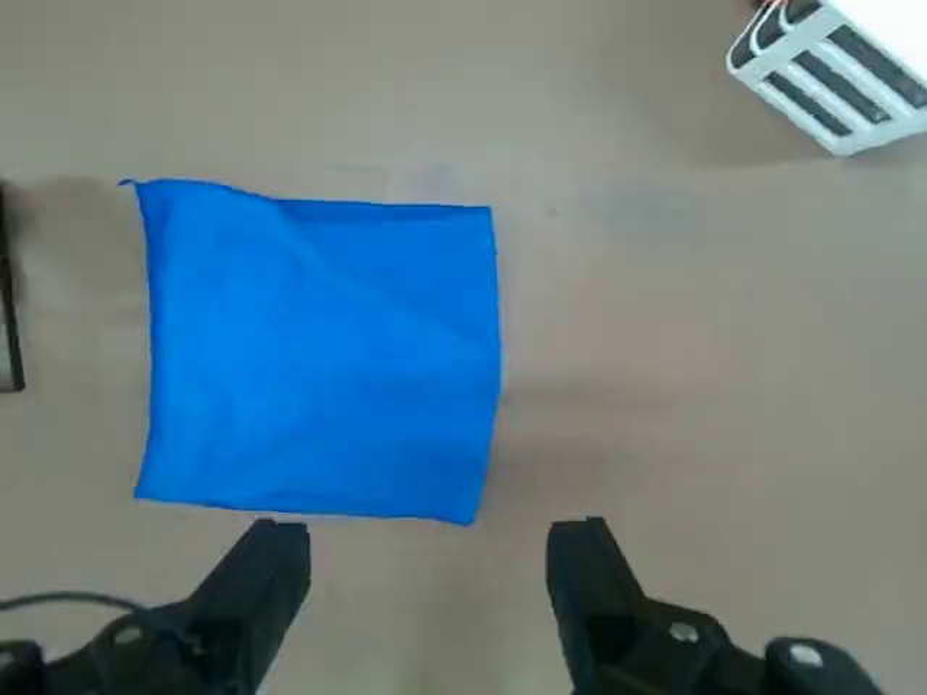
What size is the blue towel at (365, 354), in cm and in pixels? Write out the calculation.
Physical span: about 37.8 cm
Endpoints: (151, 341), (499, 363)
Span in the image = sqrt((499 - 151)^2 + (363 - 341)^2) = 349 px
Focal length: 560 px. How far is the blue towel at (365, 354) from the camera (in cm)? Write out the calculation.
Depth = focal length * physical span / span in the image = 560 * 37.8 / 349 = 60.7 cm
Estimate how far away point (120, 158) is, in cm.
58.2
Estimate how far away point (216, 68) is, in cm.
56.9
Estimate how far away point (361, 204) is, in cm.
58.7
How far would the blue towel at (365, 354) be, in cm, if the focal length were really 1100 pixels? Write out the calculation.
Depth = focal length * physical span / span in the image = 1100 * 37.8 / 349 = 119.1 cm
